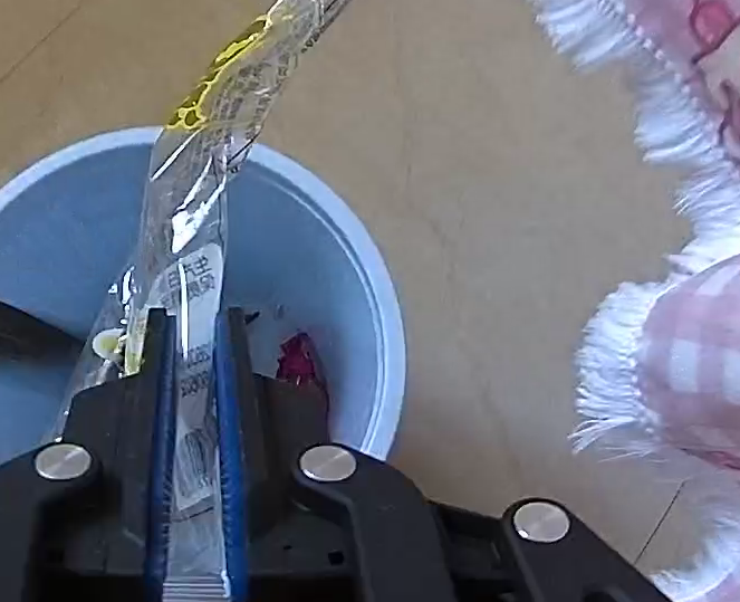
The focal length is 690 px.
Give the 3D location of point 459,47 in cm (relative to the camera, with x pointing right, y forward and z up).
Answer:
(9.8, 66.0, 24.8)

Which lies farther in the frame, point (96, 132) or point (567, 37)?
point (96, 132)

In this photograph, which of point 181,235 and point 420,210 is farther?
point 420,210

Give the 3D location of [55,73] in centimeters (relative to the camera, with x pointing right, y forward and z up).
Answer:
(-31.3, 61.0, 22.5)

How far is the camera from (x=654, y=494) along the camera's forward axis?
577 millimetres

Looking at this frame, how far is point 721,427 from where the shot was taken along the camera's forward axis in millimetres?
151

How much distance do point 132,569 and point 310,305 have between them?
1.334ft

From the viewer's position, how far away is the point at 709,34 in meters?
0.152

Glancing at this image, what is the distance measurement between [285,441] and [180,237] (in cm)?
5.8

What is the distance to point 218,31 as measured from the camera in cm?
63.8

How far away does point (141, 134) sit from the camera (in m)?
0.333

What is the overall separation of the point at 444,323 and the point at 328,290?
200 millimetres

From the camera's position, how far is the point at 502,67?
2.160 ft

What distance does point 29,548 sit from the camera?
0.063 m

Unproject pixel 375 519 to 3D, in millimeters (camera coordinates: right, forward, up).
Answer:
(2, 76, -25)

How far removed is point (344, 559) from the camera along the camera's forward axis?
7.5 centimetres

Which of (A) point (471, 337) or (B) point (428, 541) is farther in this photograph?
(A) point (471, 337)

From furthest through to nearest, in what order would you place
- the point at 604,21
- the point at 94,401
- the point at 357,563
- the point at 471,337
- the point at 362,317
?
the point at 471,337
the point at 362,317
the point at 604,21
the point at 94,401
the point at 357,563

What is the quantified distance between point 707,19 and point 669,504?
53.4cm

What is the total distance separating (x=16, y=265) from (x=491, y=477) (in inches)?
16.03

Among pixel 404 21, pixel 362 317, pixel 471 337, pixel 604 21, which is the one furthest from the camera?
pixel 404 21

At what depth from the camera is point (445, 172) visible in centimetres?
62.5

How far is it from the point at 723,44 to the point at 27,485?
17.3 cm
